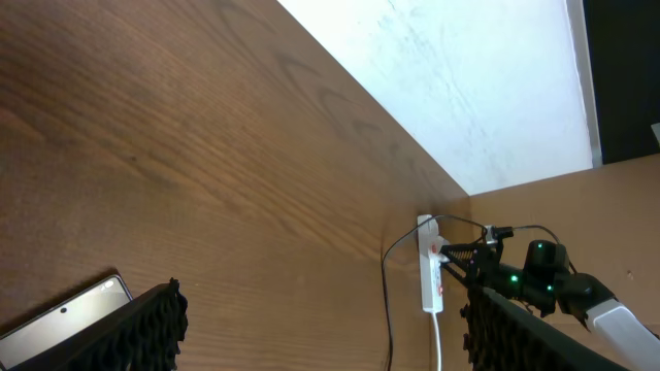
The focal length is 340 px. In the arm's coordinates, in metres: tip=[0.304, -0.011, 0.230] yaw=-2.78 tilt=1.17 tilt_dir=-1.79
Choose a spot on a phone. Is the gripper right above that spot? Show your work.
Phone: pixel (31, 339)
Going straight down, the gripper lands at: (57, 320)
Error right in the image: about -0.010 m
Error up in the image: about -0.012 m
Image right, in the arm's axes = (cos(yaw), sin(yaw)) = (cos(-2.78), sin(-2.78)) = (-0.935, -0.354)
Image up, in the arm's axes = (-sin(yaw), cos(yaw)) = (0.354, -0.935)
Move = error right * image right + error up * image up = -0.010 * (-0.935, -0.354) + (-0.012) * (0.354, -0.935) = (0.005, 0.015) m
Goal = tip + move = (0.304, -0.011) + (0.005, 0.015) = (0.309, 0.004) m
Length of the move = sqrt(0.005^2 + 0.015^2) = 0.016 m
Lined up (within 0.02 m)? 0.016 < 0.02, so yes
